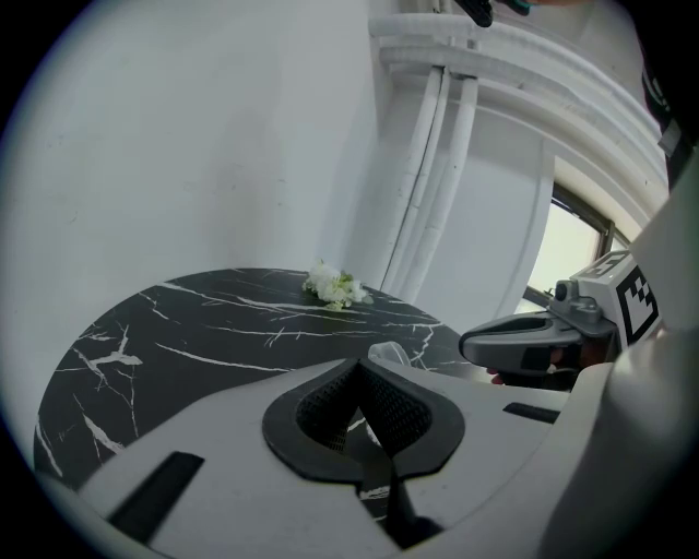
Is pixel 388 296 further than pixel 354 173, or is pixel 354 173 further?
pixel 354 173

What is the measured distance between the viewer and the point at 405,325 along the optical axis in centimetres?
39.4

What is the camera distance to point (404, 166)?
0.667m

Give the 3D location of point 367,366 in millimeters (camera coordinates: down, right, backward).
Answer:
(55, 10, -97)

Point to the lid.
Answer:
(384, 355)

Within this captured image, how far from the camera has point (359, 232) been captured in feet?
3.178

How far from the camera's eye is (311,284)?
0.406 m

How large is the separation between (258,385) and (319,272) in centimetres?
34.1

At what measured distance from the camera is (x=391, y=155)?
2.714 feet

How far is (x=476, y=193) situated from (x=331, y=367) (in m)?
1.057

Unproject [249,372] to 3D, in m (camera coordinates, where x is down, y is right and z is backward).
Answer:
(0.116, -0.126, -0.168)

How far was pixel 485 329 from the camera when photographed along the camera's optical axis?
129mm

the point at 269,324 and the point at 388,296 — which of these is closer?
the point at 269,324

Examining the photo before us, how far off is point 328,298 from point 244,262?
0.302m

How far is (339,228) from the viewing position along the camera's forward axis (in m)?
0.860

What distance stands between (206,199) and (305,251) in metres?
0.428

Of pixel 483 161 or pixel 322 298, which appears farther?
pixel 483 161

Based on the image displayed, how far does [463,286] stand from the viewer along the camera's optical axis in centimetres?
82.0
